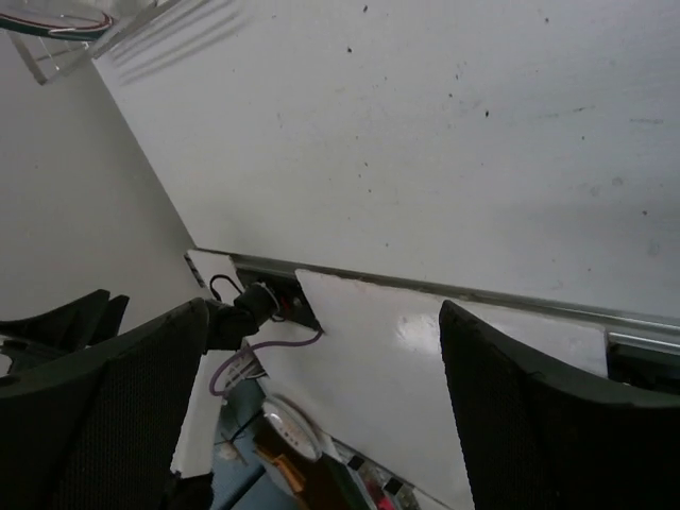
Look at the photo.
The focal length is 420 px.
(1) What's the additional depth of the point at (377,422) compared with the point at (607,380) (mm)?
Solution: 663 mm
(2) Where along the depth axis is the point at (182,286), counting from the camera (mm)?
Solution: 955 mm
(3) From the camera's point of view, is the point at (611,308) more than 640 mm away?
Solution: no
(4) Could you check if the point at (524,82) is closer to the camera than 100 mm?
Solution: no
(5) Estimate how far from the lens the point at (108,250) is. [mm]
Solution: 837 mm
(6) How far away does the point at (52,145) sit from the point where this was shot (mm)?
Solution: 752 mm
